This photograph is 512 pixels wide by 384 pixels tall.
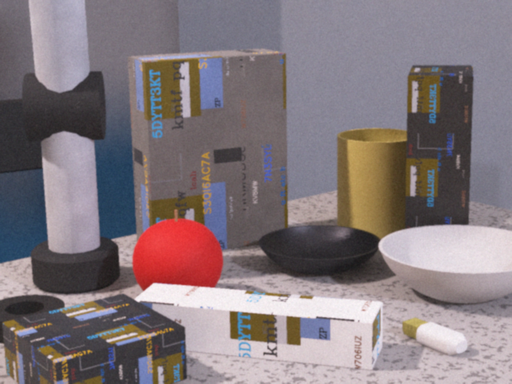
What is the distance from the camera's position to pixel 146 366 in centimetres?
68.2

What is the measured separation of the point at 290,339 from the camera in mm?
727

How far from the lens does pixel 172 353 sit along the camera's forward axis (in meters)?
0.693

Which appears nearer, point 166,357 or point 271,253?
point 166,357

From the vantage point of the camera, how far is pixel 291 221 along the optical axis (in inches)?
44.15

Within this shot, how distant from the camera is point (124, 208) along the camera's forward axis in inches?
119.13

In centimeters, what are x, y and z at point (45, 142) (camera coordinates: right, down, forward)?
(-19.0, -4.4, 87.8)

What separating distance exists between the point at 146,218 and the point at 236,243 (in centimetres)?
9.9

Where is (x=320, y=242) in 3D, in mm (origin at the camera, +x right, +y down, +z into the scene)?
(66, 51, 998)

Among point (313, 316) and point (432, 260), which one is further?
point (432, 260)

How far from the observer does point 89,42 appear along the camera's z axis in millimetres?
2851

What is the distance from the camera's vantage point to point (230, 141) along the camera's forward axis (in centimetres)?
99.3

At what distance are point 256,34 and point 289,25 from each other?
15.4 cm

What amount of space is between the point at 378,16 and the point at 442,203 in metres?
3.189

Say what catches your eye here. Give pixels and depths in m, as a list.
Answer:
- box [273,325]: 0.728 m
- bowl [452,256]: 0.929 m

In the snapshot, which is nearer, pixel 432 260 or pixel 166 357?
pixel 166 357

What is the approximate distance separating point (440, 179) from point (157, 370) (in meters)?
0.383

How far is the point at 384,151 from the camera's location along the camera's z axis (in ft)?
3.353
